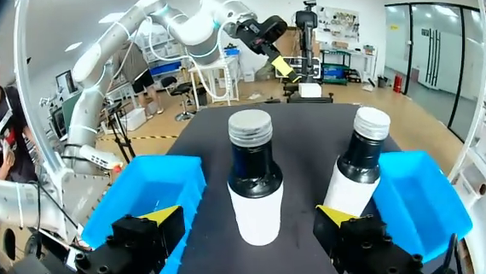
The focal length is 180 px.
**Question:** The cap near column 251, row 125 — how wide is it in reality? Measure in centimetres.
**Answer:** 3.8

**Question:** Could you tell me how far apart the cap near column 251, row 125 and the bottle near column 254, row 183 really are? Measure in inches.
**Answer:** 2.3

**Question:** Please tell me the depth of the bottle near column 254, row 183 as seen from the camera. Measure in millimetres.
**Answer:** 176

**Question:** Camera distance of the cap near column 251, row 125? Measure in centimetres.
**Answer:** 15.3

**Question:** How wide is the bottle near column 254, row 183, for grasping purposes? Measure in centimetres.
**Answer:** 5.7

